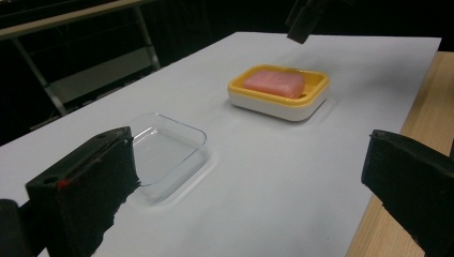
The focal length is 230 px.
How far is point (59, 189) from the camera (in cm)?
5.3
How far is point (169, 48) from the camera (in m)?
2.012
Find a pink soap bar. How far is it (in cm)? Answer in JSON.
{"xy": [283, 84], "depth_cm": 31.3}
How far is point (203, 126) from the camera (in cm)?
33.6
